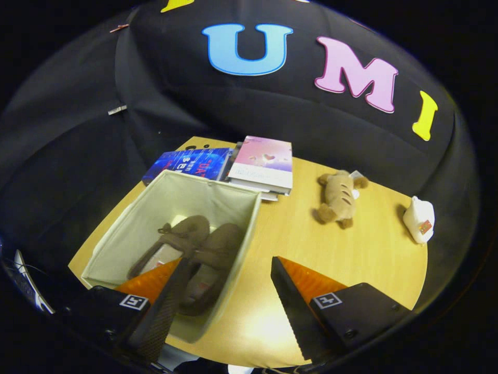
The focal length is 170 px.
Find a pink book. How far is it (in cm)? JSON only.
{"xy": [262, 168], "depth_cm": 43.0}
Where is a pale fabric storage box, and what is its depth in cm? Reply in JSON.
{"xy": [181, 195], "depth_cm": 33.6}
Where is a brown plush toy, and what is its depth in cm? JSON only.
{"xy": [335, 209], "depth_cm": 38.3}
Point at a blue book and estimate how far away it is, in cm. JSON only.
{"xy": [202, 162], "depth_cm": 50.0}
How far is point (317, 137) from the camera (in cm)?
58.9
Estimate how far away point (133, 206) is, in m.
0.25
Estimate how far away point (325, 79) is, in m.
0.40
